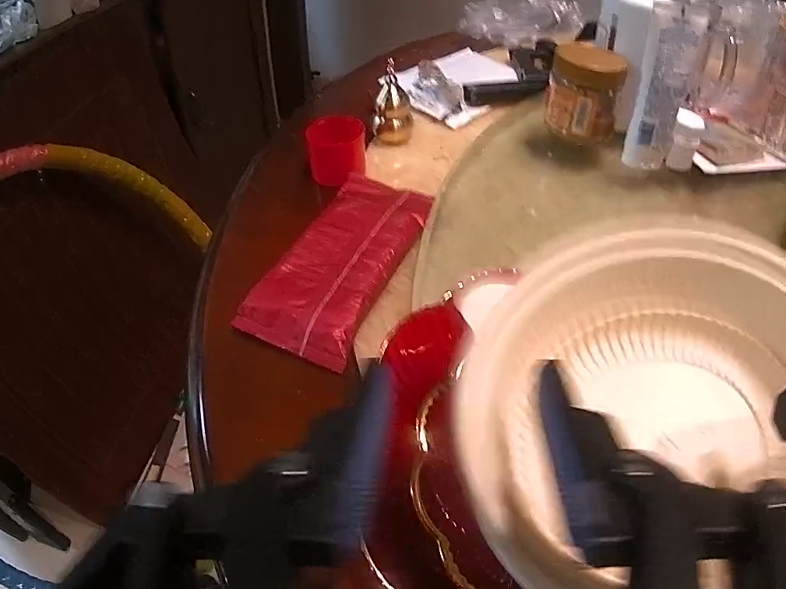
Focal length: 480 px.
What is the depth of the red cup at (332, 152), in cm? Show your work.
True span ≈ 5.3 cm
Edges: (306, 153), (366, 151)
Span in the image = √((366 − 306)² + (153 − 151)²) = 60 px
Depth = focal length × true span / span in the image = 480 × 5.3 / 60 = 42.4 cm
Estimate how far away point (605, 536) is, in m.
0.06
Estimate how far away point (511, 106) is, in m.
0.54
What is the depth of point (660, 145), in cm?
40.5
